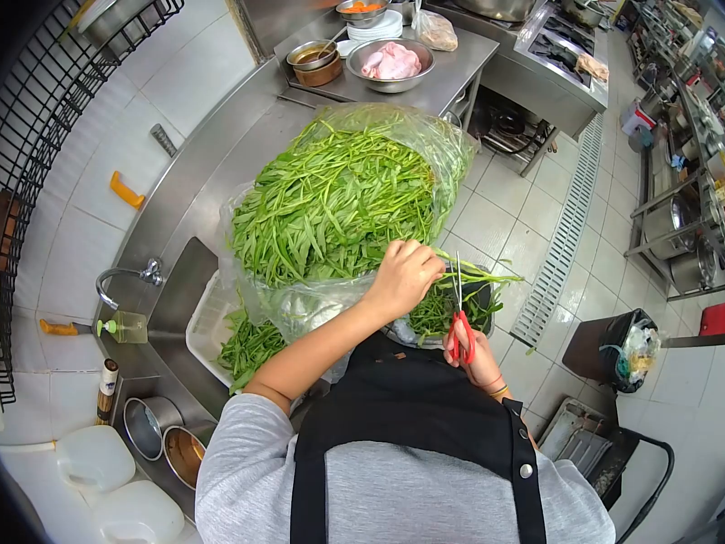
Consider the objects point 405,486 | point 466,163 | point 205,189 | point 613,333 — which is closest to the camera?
point 405,486

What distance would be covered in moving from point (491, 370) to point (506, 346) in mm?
1102

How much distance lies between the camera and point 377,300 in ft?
1.226

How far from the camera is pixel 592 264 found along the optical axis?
4.225 ft

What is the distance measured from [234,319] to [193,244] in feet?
0.957

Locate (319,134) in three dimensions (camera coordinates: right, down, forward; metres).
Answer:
(-0.100, -0.304, 0.563)

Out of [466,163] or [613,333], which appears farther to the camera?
[613,333]

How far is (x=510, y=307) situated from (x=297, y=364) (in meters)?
1.265

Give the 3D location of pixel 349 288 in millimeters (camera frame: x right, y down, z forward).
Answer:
(-25, 31, 540)

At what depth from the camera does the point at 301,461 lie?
0.663 ft

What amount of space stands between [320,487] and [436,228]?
0.509 meters

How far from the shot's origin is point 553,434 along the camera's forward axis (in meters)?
0.975

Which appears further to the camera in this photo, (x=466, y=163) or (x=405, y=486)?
(x=466, y=163)

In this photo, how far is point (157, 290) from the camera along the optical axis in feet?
2.164

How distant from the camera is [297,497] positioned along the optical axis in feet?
0.536

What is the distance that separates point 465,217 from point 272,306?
3.891 feet

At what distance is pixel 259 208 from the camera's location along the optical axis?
0.474 meters

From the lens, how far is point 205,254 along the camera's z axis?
0.762 meters

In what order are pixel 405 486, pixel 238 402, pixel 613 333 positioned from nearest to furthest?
pixel 405 486 < pixel 238 402 < pixel 613 333

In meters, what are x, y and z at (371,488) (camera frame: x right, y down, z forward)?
(0.003, 0.170, 0.170)

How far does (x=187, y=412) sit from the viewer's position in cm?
58.5

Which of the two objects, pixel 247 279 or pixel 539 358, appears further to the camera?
pixel 539 358

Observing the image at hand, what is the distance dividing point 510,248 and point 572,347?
67.0cm
